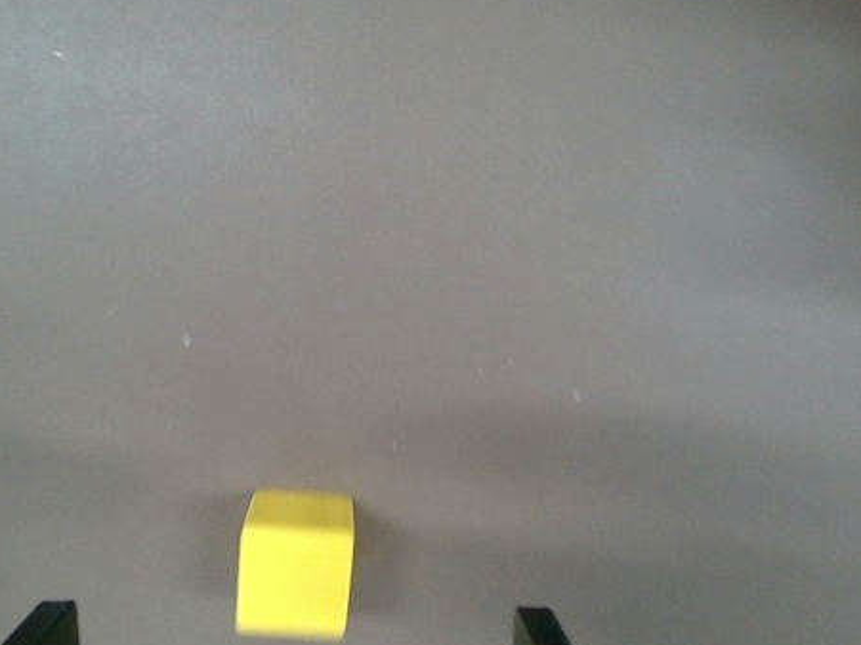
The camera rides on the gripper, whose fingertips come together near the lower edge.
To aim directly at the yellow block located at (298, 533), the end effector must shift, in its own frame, down.
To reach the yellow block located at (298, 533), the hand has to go left.
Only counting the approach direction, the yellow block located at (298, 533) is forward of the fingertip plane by 15.2 cm.
